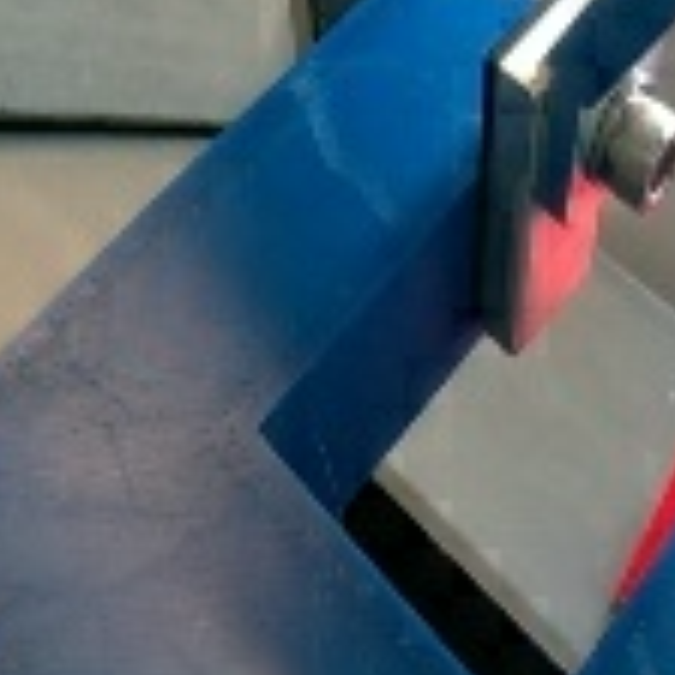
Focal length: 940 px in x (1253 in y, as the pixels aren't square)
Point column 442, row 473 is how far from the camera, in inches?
about 11.3 in

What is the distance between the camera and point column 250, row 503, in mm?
about 103 mm

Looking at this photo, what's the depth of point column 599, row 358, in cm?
about 42.7 cm

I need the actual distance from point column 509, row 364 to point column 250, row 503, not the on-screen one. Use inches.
about 11.1 in

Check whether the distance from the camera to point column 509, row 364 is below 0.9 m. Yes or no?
yes

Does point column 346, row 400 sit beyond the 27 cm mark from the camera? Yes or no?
no

